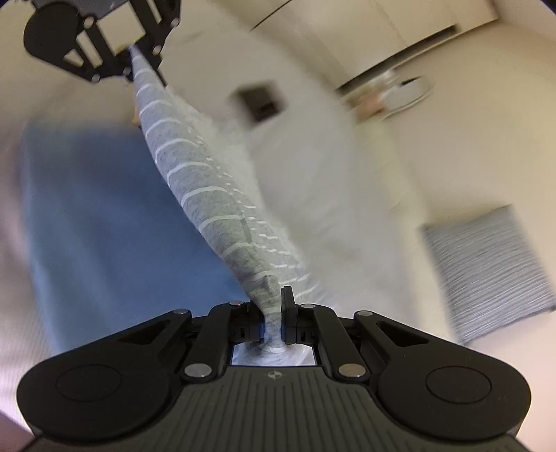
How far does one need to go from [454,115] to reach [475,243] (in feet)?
2.913

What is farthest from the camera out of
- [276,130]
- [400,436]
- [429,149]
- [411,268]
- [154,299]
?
[429,149]

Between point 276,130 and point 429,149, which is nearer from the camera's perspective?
point 276,130

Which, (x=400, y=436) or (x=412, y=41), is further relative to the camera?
(x=412, y=41)

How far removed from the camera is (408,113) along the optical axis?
1.290 m

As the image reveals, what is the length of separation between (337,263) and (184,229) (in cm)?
25.1

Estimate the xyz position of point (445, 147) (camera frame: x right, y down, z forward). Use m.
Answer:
(0.834, -0.443, 1.008)

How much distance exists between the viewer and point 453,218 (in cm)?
84.2

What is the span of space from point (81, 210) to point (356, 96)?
2024 millimetres

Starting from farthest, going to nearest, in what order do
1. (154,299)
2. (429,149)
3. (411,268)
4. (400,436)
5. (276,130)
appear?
(429,149), (411,268), (276,130), (154,299), (400,436)

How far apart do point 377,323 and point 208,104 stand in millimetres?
391

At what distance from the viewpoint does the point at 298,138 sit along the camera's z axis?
1.698ft

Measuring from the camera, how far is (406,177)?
957mm

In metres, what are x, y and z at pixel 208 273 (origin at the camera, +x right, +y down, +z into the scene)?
(-0.064, 0.034, 0.248)

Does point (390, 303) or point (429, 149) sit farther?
point (429, 149)

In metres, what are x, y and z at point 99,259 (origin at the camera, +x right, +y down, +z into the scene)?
(-0.136, 0.016, 0.171)

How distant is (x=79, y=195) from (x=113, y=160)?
0.193 feet

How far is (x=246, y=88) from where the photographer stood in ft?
1.428

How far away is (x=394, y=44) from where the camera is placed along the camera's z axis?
1.466 m

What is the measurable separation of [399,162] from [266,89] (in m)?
0.776

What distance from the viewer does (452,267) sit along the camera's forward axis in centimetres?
62.7

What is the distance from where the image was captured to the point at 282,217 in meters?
0.406

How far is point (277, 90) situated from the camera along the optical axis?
51.9 centimetres
